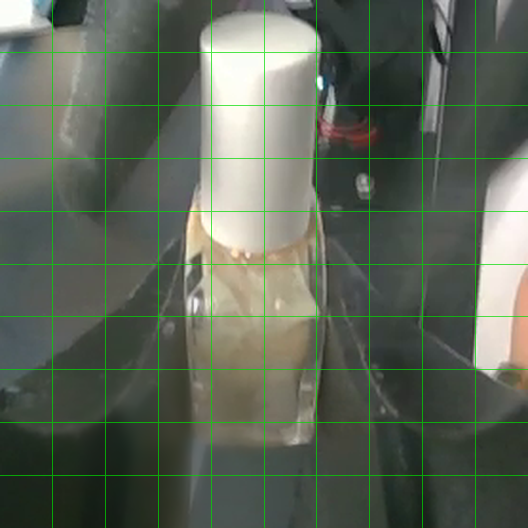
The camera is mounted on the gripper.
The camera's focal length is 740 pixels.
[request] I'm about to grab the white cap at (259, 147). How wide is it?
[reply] 0.016m
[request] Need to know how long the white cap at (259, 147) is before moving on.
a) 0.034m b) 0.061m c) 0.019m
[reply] a
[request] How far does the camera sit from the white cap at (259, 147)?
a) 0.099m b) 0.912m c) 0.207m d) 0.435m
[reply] a
